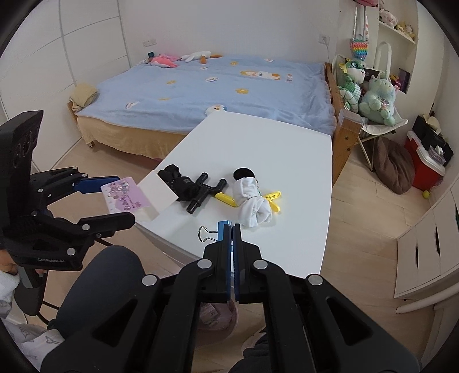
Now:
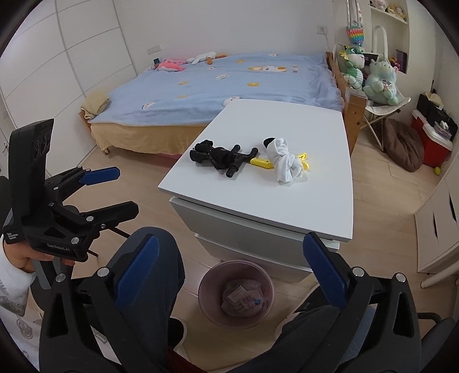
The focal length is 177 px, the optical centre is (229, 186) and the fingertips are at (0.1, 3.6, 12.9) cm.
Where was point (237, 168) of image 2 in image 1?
[200, 203]
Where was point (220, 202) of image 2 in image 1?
[176, 241]
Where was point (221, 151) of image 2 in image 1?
[184, 183]
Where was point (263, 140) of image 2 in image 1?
[234, 170]
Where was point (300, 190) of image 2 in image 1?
[265, 236]
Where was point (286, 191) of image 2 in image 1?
[249, 236]
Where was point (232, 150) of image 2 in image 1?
[197, 180]
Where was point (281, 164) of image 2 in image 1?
[246, 208]
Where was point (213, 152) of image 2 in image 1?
[175, 182]
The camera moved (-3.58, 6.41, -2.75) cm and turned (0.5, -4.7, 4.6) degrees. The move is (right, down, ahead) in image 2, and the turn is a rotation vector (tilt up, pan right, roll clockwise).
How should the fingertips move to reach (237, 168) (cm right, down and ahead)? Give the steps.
Match in image 1: (200, 203)
Lens distortion: small
Corrected for the turn = (200, 203) rotated by (-0.5, 4.7, -4.6) degrees = (216, 206)
Disparity in y = 206 - 168 = 38 px
Pixels from centre = 206 - 186 = 20 px
Depth = (focal length * move down - pixels from centre * move ahead) / disparity = (177 * 6.41 - 20 * (-2.75)) / 38 = (1134.57 - (-55)) / 38 = 1189.57 / 38 = 31.3 cm
Right of the camera = (x - centre x) * depth / focal length = (237 - 229) * 31.3 / 177 = 1.4 cm
Down from the camera = (y - centre y) * depth / focal length = (168 - 186) * 31.3 / 177 = -3.2 cm
From the fingertips = (right, down, depth) - fingertips = (1.4, -3.2, 31.3) - (0.1, 3.6, 12.9) = (1.3, -6.8, 18.4) cm
Between the fingers? no
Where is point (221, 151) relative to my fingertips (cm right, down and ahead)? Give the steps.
Match in image 1: (184, 183)
Lens distortion: small
Corrected for the turn = (184, 183) rotated by (-0.5, 4.7, -4.6) degrees = (199, 188)
Disparity in y = 188 - 151 = 37 px
Pixels from centre = 188 - 186 = 2 px
Depth = (focal length * move down - pixels from centre * move ahead) / disparity = (177 * 6.41 - 2 * (-2.75)) / 37 = (1134.57 - (-5.5)) / 37 = 1140.07 / 37 = 30.8 cm
Right of the camera = (x - centre x) * depth / focal length = (221 - 229) * 30.8 / 177 = -1.4 cm
Down from the camera = (y - centre y) * depth / focal length = (151 - 186) * 30.8 / 177 = -6.1 cm
From the fingertips = (right, down, depth) - fingertips = (-1.4, -6.1, 30.8) - (0.1, 3.6, 12.9) = (-1.5, -9.7, 17.9) cm
Between the fingers? no
